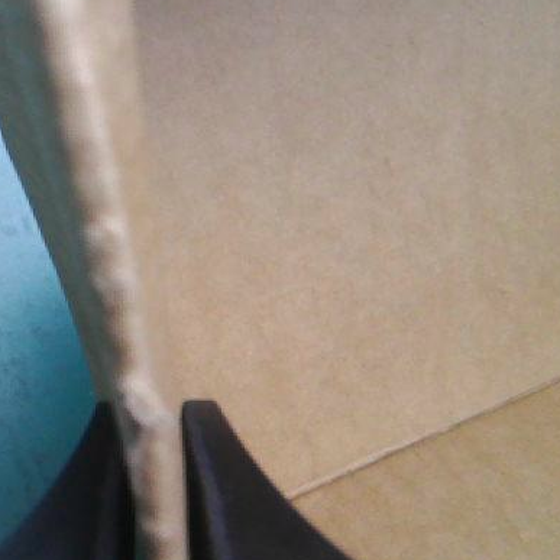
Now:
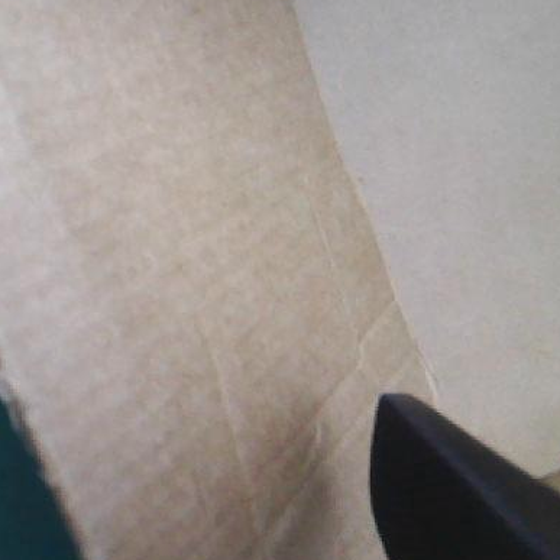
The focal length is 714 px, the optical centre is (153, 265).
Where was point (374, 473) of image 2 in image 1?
on the gripper
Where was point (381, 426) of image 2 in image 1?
on the gripper
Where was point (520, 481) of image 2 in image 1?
on the gripper
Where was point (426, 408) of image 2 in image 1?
on the gripper
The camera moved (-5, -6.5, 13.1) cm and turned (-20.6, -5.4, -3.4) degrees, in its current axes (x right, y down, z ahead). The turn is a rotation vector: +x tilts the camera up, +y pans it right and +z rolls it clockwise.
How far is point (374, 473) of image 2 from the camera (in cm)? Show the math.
In image 1: it moves with the camera, so can't triangulate
Depth ≈ 11.9 cm
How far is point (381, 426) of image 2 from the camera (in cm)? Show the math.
In image 1: it moves with the camera, so can't triangulate
Depth ≈ 11.4 cm
